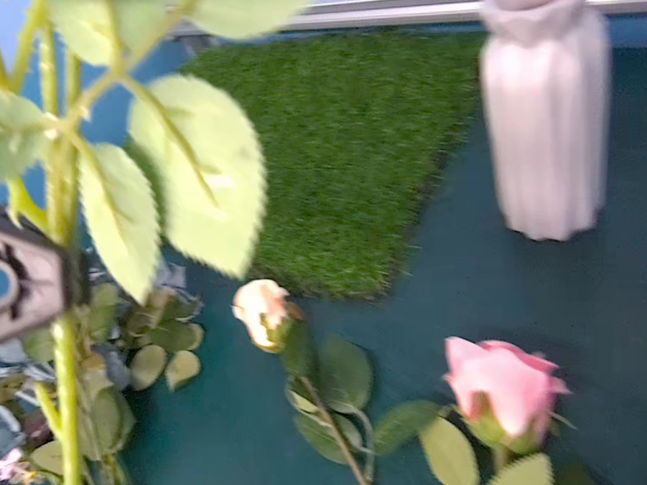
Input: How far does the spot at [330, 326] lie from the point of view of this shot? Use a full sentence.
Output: The camera's distance to the spot at [330, 326] comes out to 435 millimetres.
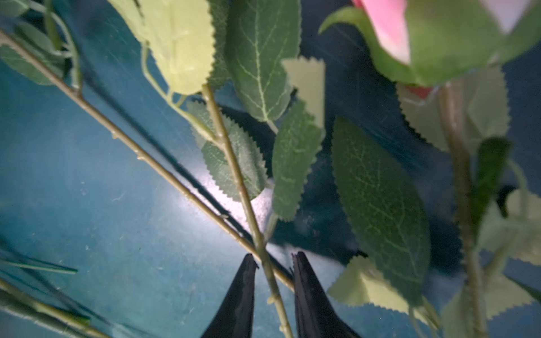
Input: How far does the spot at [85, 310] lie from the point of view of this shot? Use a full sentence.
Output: The camera's distance to the spot at [85, 310] comes out to 153 millimetres.
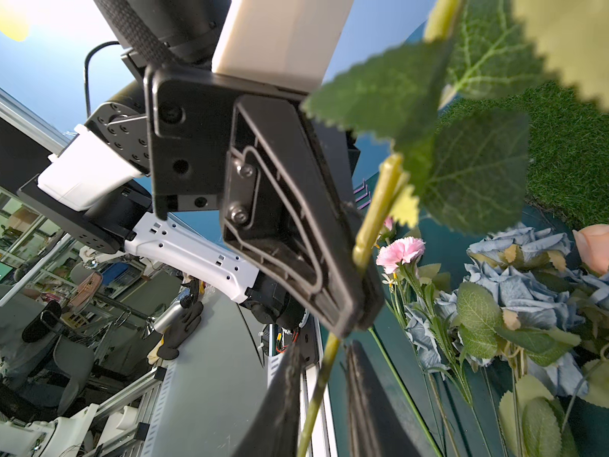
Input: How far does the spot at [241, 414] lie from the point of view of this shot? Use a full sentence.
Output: The camera's distance to the spot at [241, 414] comes out to 503 millimetres.
